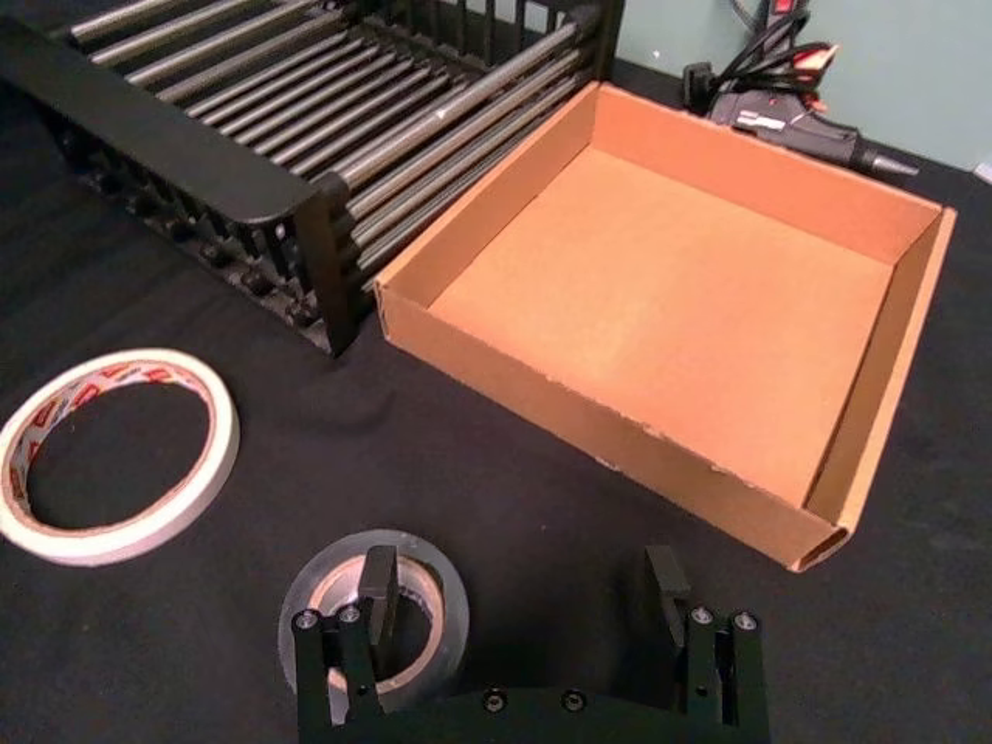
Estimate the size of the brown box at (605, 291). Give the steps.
True size ≈ 20.2 cm
Endpoints: (430, 227), (897, 399)
Apparent size = sqrt((897 - 430)^2 + (399 - 227)^2) = 498 px
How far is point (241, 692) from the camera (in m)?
0.197
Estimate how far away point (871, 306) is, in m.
0.307
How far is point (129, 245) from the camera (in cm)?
32.3
